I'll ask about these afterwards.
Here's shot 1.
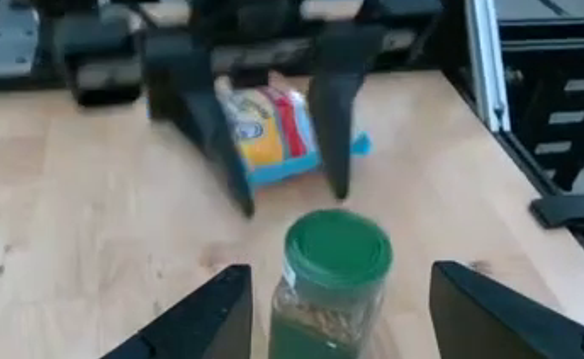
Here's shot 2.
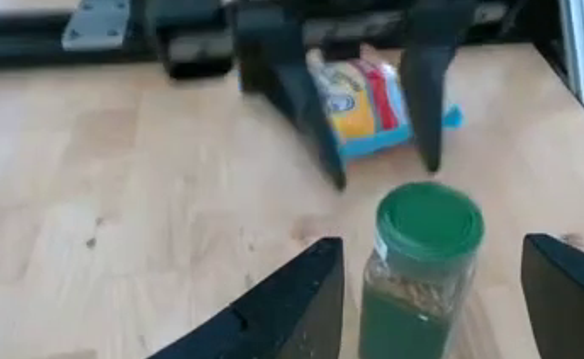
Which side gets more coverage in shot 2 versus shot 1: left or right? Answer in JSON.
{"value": "left"}
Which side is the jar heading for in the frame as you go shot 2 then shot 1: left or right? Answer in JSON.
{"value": "left"}
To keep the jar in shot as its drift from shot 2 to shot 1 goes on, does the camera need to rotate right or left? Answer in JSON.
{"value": "left"}
